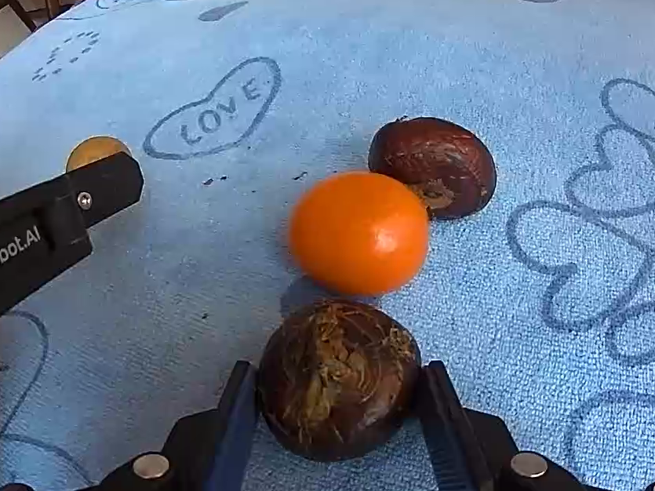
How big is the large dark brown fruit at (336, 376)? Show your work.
Actual size ~ 4.1 cm
Opposite edges: (313, 459), (357, 303)
Size in pixels = sqrt((357 - 313)**2 + (459 - 303)**2) = 162 px
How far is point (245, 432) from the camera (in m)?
0.103
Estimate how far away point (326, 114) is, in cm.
21.1
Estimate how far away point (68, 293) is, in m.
0.170
